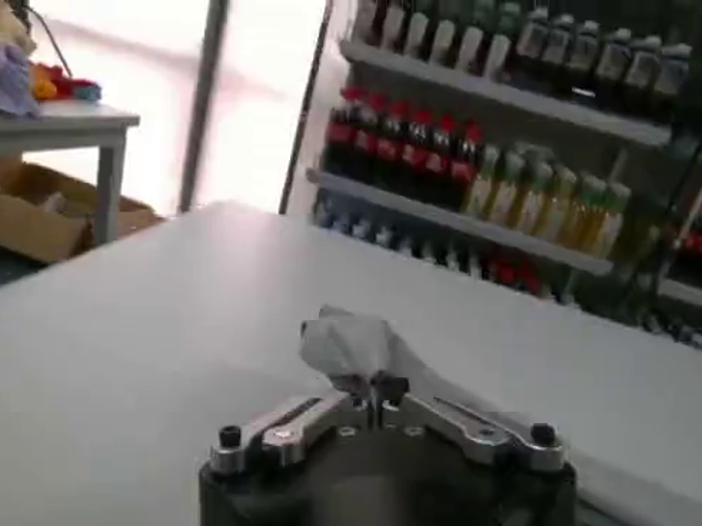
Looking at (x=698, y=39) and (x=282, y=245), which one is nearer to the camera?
(x=282, y=245)

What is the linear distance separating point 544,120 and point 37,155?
223.9cm

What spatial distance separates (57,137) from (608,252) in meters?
1.330

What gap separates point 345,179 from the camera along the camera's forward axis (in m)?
1.334

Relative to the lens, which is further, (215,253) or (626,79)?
(626,79)

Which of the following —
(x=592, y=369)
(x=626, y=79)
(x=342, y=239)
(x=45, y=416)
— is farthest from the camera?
(x=626, y=79)

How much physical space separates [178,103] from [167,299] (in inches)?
77.17

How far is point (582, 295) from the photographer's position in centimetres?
142.0

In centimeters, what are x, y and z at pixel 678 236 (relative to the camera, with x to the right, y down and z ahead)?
(77.9, -6.3, 112.9)

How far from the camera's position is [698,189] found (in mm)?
1094

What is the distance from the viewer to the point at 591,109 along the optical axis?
47.58 inches

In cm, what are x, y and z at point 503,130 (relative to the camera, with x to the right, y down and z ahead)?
(49.8, -43.1, 155.0)

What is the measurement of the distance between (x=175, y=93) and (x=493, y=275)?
156.4 centimetres

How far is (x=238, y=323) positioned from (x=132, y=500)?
0.529ft

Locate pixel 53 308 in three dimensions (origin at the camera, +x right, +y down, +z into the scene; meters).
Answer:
(-0.191, 0.029, 0.297)

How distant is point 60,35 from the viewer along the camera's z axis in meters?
2.065

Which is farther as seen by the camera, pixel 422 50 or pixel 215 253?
pixel 422 50

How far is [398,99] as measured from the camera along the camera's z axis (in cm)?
156.1

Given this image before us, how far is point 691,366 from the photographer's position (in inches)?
20.38

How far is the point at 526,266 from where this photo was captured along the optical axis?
1.450m

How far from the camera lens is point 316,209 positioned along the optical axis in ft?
5.368

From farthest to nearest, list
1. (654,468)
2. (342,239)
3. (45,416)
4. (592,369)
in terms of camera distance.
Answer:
(342,239)
(592,369)
(654,468)
(45,416)

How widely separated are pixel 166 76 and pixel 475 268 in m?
1.562
